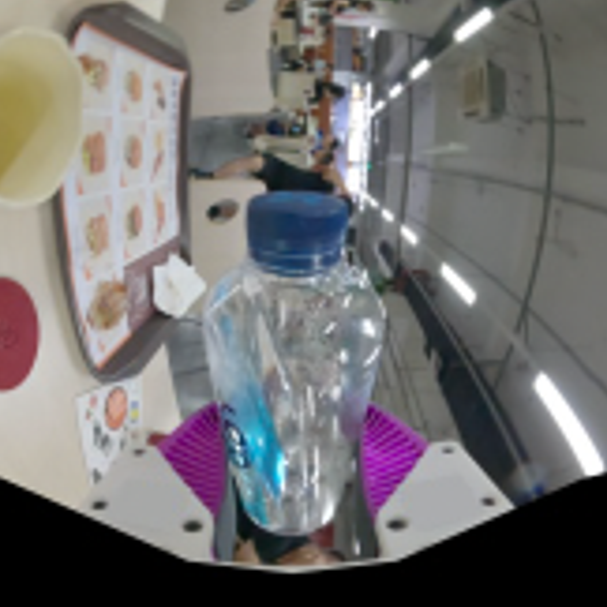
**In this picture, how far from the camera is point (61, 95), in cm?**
Estimated at 11.2 centimetres.

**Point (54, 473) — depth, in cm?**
Looks like 21.3 centimetres.

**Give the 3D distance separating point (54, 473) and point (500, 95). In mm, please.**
Somewhere around 4656 millimetres.

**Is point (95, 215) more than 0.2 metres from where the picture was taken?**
yes

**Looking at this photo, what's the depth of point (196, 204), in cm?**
Around 60.1 centimetres.

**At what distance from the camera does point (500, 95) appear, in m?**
About 2.862 metres from the camera.

